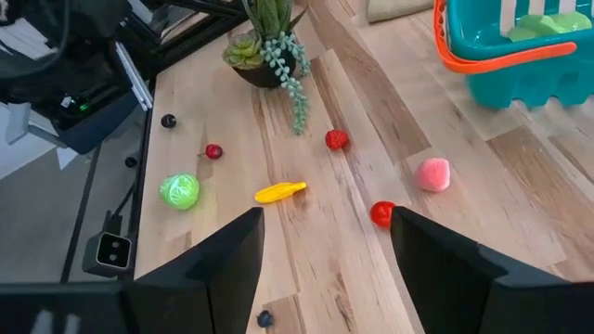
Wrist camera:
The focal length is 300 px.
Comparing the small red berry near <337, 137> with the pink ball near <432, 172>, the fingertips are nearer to the pink ball.
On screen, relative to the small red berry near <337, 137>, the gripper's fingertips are lower.
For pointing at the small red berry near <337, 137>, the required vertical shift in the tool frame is down.
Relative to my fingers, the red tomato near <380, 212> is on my right.
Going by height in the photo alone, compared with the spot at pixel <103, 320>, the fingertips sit higher.
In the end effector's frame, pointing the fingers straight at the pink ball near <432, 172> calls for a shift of 105 mm right and 43 mm down.
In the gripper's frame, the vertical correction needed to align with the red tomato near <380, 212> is 83 mm down.
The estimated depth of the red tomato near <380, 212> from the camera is 282 mm.
